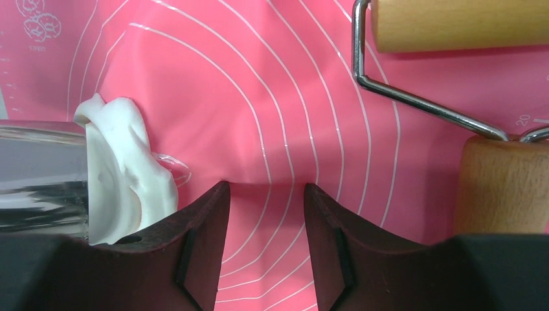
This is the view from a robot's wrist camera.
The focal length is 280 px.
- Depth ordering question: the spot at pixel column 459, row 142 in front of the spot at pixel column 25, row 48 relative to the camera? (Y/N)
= Y
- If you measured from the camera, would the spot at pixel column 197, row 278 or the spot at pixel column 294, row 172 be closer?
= spot at pixel column 197, row 278
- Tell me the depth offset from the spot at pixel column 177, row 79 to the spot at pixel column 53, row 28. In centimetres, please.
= 6
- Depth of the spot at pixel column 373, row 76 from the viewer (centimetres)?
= 12
